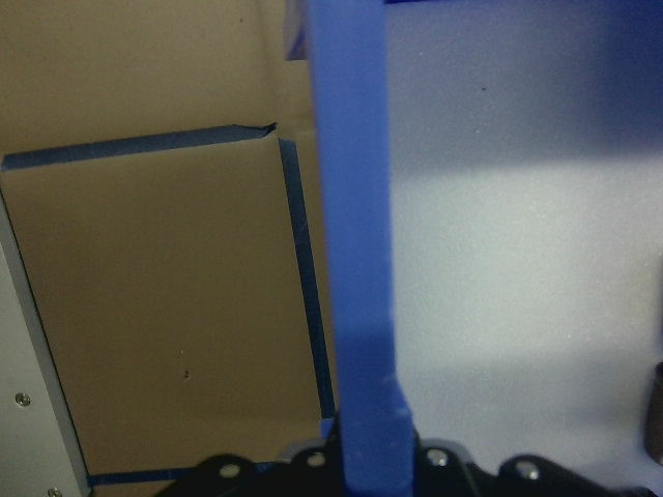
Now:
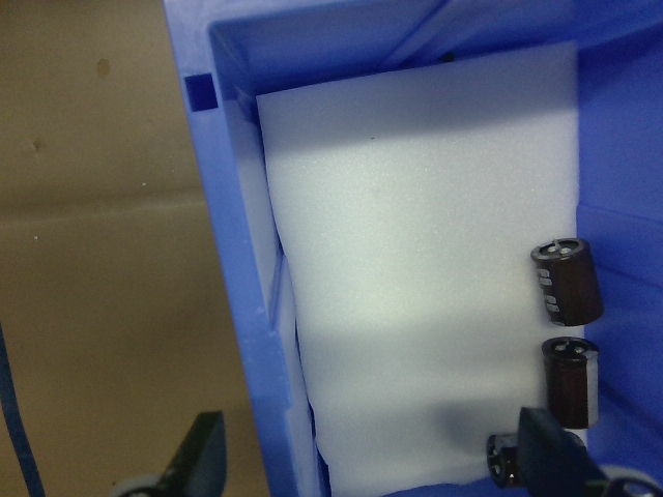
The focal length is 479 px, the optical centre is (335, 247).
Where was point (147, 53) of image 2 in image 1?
out of view
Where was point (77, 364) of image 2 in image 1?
out of view
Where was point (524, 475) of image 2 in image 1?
on the gripper
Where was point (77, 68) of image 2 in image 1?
out of view
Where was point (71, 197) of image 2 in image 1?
out of view
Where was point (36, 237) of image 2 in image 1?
out of view
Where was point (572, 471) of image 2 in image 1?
on the gripper
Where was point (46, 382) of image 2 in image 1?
out of view
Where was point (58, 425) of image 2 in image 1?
out of view
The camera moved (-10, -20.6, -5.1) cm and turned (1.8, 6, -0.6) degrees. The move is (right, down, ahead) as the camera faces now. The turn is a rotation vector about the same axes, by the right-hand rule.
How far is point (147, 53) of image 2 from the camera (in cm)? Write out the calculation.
In image 1: out of view, so can't triangulate
Depth by eye ≈ 26.9 cm
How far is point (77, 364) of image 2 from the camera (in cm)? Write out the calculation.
In image 1: out of view, so can't triangulate
Depth by eye ≈ 30.6 cm
